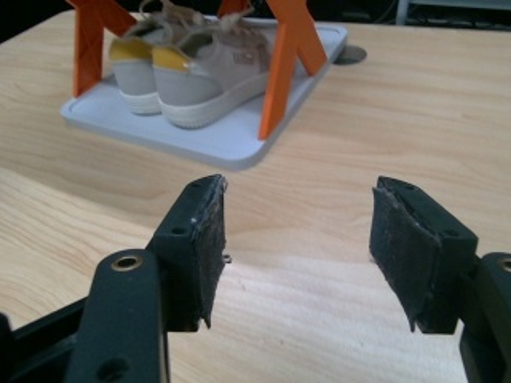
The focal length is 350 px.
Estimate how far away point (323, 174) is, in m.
0.27
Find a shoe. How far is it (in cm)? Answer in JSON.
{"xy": [162, 27], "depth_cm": 32.3}
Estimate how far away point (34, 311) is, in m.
0.22
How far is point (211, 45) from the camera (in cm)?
28.9
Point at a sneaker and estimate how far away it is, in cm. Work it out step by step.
Location: (211, 71)
Opposite edges: (201, 30), (235, 108)
Span in the image = sqrt((235 - 201)^2 + (108 - 30)^2) = 85 px
True span: about 7.2 cm
Depth = focal length * true span / span in the image = 350 * 7.2 / 85 = 29.6 cm
